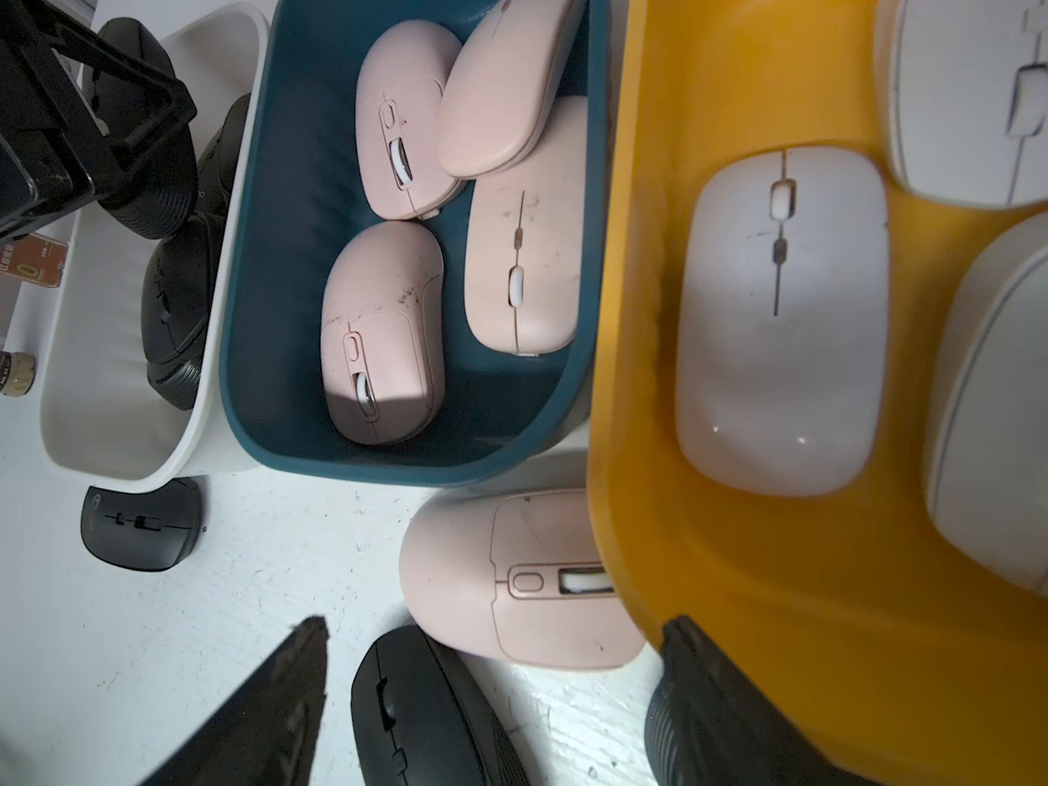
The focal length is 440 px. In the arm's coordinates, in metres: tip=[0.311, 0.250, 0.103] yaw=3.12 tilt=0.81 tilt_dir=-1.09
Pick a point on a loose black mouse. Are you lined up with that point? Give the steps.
Loose black mouse: pixel (421, 709)
Where the gripper would land if lowered straight down: (577, 590)
Gap right in the image ≈ -0.065 m
Gap up in the image ≈ -0.047 m
Image right, in the arm's axes = (cos(yaw), sin(yaw)) = (cos(3.12), sin(3.12)) = (-1.000, 0.022)
Image up, in the arm's axes = (-sin(yaw), cos(yaw)) = (-0.022, -1.000)
Move = gap right × image right + gap up × image up = -0.065 × (-1.000, 0.022) + (-0.047) × (-0.022, -1.000) = (0.066, 0.046) m
New position = tip + move = (0.311, 0.250) + (0.066, 0.046) = (0.377, 0.296) m
Distance to move = √(0.066² + 0.046²) = 0.080 m
Lined up (within 0.02 m)? 0.080 ≥ 0.02, so no
